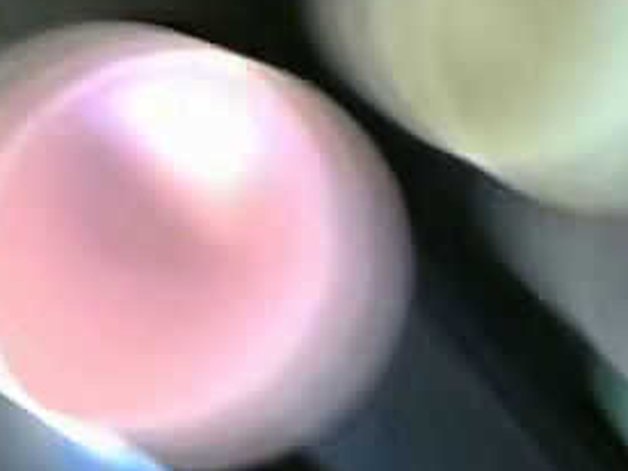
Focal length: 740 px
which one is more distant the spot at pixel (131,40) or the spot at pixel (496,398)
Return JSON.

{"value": "spot at pixel (496,398)"}

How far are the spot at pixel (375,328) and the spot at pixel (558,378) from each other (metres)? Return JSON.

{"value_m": 0.069}

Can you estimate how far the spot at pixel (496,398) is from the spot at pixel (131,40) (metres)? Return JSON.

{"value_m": 0.162}

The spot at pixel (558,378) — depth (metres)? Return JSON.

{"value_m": 0.252}

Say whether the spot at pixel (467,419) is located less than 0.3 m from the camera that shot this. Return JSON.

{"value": true}

